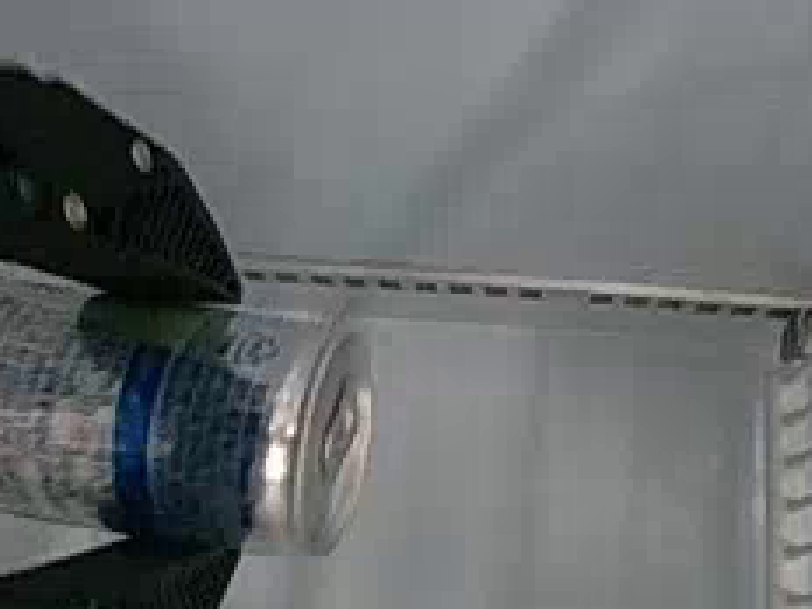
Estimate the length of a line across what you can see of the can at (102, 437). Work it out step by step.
True span ≈ 4.8 cm
Opposite edges: (91, 523), (122, 301)
Apparent span = √((122 − 91)² + (523 − 301)²) = 224 px
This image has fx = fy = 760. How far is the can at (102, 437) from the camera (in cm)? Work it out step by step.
Depth = focal length × true span ÷ apparent span = 760 × 4.8 ÷ 224 = 16.3 cm
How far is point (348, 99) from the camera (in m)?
0.200
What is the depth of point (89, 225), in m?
0.135
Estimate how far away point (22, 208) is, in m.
0.122
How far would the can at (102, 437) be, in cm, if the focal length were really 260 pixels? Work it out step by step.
Depth = focal length × true span ÷ apparent span = 260 × 4.8 ÷ 224 = 5.6 cm
